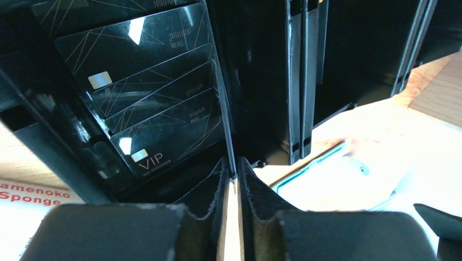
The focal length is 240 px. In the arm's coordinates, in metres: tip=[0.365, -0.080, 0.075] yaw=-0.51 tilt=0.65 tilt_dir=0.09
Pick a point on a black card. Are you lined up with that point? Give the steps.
Black card: at (113, 98)
Where the gripper would land if it went straight down: (193, 120)
Error right in the picture ≈ -0.055 m
Error up in the picture ≈ 0.032 m
Picture right, in the arm's axes = (cos(yaw), sin(yaw)) = (cos(-0.51), sin(-0.51)) = (0.873, -0.488)
Picture up, in the arm's axes = (-sin(yaw), cos(yaw)) = (0.488, 0.873)
Move = error right × picture right + error up × picture up = -0.055 × (0.873, -0.488) + 0.032 × (0.488, 0.873) = (-0.032, 0.055) m
Goal = tip + move = (0.365, -0.080) + (-0.032, 0.055) = (0.333, -0.025) m
Distance to move = √((-0.032)² + 0.055²) = 0.064 m
Lined up (within 0.02 m)? 0.064 ≥ 0.02, so no
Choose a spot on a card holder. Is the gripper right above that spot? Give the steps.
Card holder: at (193, 82)
Where the gripper would land if it went straight down: (193, 120)
Error right in the picture ≈ 0.001 m
Error up in the picture ≈ 0.033 m
Picture right, in the arm's axes = (cos(yaw), sin(yaw)) = (cos(-0.51), sin(-0.51)) = (0.873, -0.488)
Picture up, in the arm's axes = (-sin(yaw), cos(yaw)) = (0.488, 0.873)
Move = error right × picture right + error up × picture up = 0.001 × (0.873, -0.488) + 0.033 × (0.488, 0.873) = (0.017, 0.028) m
Goal = tip + move = (0.365, -0.080) + (0.017, 0.028) = (0.382, -0.052) m
Distance to move = √(0.017² + 0.028²) = 0.033 m
Lined up (within 0.02 m)? 0.033 ≥ 0.02, so no
